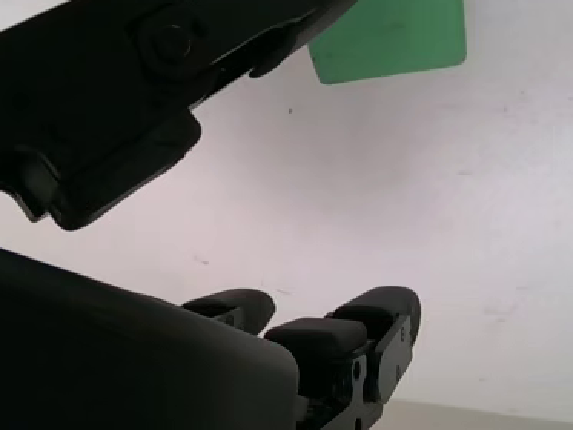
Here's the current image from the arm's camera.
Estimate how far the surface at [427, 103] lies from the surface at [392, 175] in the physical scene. Straight line: 2.2 inches.
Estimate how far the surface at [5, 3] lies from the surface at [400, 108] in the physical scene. Straight line: 7.1 inches.
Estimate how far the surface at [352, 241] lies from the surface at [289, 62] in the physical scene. Straight line: 6.1 inches.
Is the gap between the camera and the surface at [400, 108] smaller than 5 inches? no
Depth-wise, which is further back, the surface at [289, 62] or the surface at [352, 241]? The surface at [352, 241], it's more distant.
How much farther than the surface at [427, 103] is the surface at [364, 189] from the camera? Looks like 2.4 inches.
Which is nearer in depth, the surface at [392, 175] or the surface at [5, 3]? The surface at [5, 3], by the look of it.
